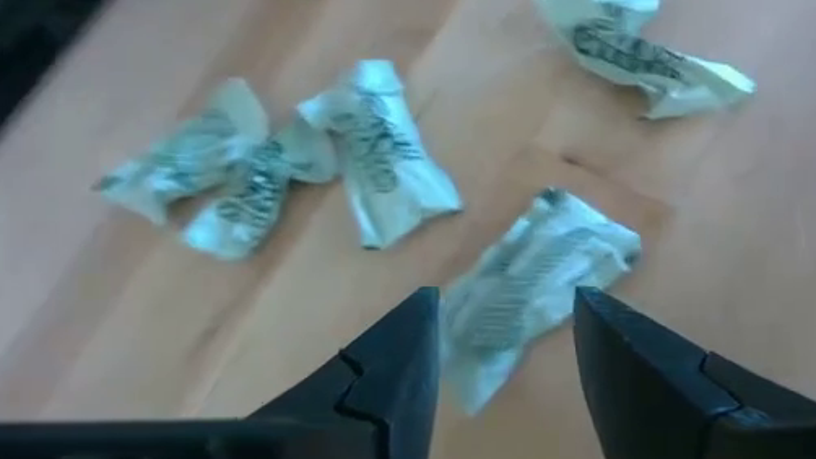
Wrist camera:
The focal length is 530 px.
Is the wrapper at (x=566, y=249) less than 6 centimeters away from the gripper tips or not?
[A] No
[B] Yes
[B] Yes
